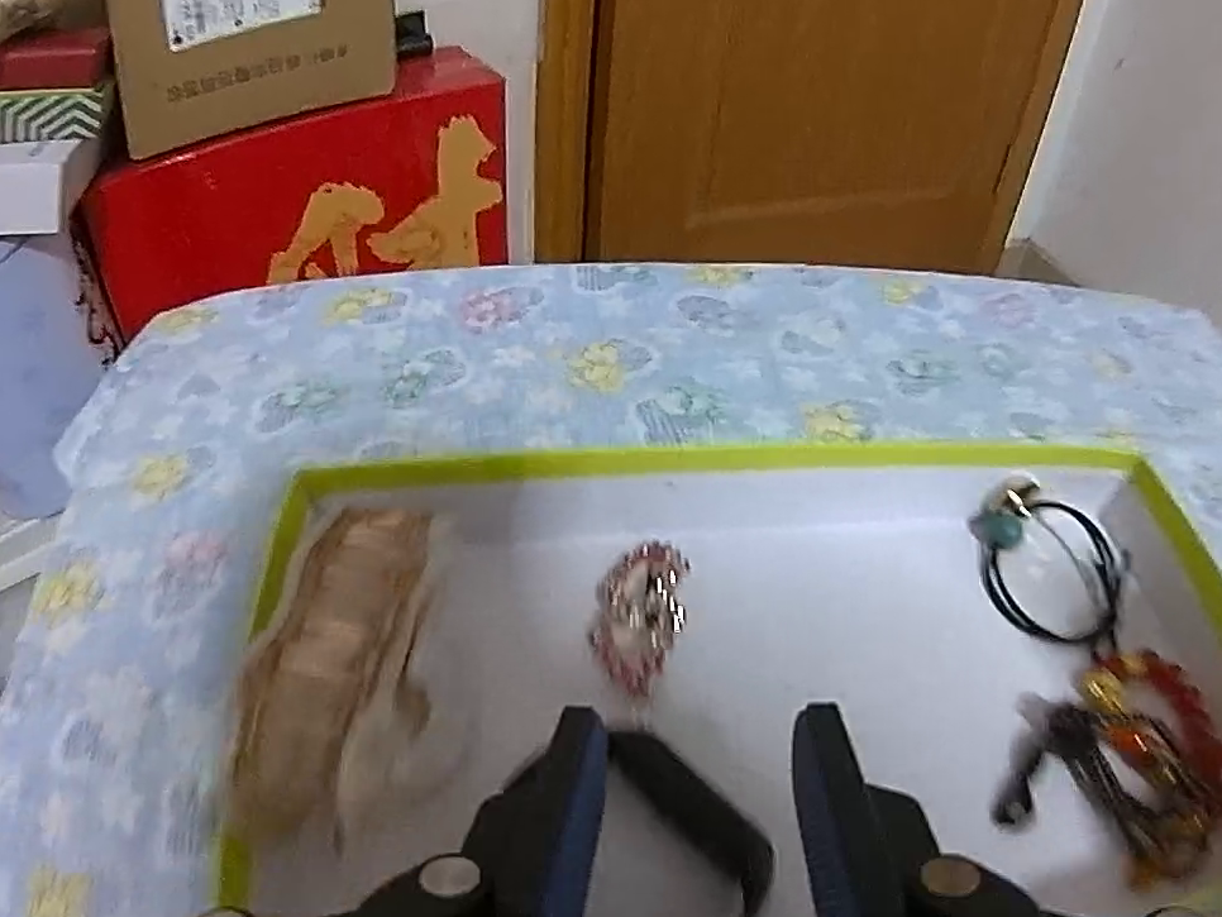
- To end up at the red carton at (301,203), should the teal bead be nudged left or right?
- Left
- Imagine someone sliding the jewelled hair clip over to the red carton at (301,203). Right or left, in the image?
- Left
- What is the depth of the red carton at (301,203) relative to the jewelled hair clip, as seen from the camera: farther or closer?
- Farther
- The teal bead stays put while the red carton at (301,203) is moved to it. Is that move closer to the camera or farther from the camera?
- Closer
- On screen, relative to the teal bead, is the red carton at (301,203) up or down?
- Up
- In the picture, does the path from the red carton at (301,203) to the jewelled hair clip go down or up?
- Down
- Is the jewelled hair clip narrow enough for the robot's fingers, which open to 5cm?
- Yes
